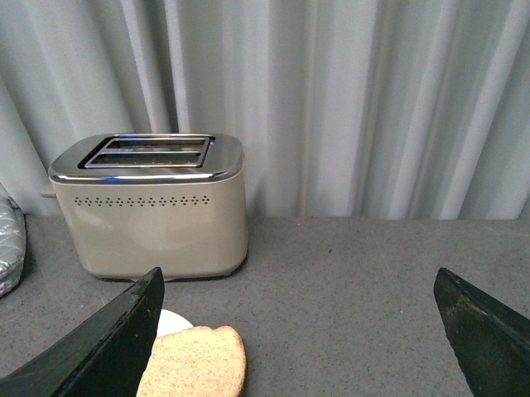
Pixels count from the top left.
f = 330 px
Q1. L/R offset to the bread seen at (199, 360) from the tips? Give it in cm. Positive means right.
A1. -7.9

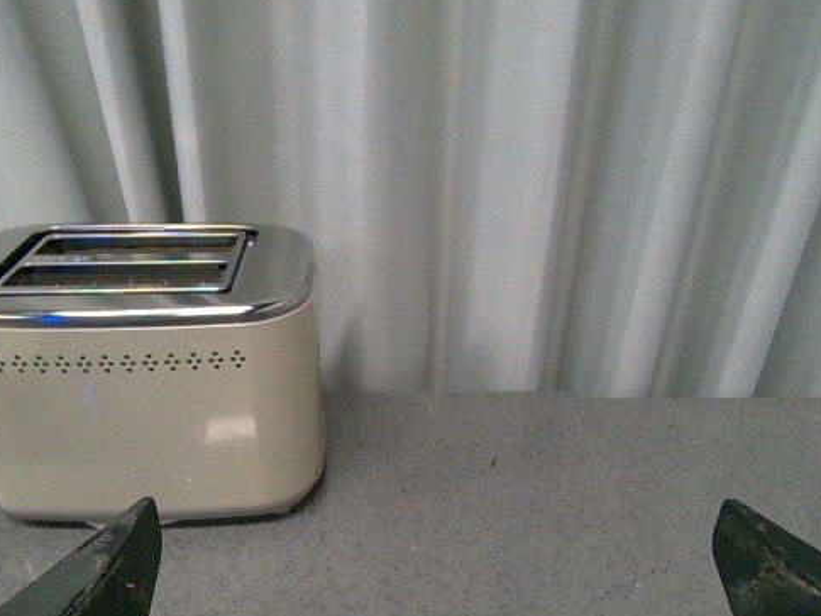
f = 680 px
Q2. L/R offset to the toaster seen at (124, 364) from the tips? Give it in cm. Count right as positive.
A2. -15.9

